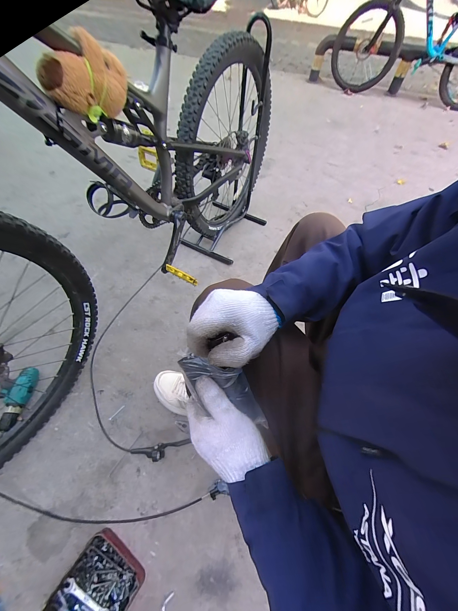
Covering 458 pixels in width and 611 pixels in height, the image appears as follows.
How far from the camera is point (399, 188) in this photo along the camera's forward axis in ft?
4.94

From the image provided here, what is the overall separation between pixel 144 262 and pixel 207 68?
2.417 feet

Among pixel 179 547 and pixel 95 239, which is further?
pixel 95 239

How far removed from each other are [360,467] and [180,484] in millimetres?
657

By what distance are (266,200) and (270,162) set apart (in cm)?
42.5

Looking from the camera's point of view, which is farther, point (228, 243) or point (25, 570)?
point (228, 243)

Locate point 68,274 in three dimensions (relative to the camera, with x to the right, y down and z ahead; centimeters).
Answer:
(-40.9, -8.0, 59.7)

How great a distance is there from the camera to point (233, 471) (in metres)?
0.27

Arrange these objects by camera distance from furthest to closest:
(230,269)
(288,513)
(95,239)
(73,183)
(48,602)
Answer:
(73,183) → (95,239) → (230,269) → (48,602) → (288,513)

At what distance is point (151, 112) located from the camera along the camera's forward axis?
0.59m

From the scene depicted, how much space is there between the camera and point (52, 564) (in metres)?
0.56

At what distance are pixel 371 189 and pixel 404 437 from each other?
5.723ft

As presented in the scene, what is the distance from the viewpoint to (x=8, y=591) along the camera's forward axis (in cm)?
53.1

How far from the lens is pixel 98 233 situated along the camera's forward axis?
1.24 m

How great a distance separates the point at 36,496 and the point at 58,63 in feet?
3.18

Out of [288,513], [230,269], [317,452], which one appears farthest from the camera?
[230,269]

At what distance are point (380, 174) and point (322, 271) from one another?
1.79m

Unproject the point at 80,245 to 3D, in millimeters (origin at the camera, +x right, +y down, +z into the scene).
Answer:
(-727, -294, 1148)

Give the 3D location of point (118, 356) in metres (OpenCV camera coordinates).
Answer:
(-0.403, 0.187, 0.856)

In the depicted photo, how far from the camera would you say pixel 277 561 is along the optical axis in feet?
0.74

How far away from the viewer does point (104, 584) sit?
1.769 feet

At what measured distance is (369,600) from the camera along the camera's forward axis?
211mm

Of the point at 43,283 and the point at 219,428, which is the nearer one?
the point at 219,428
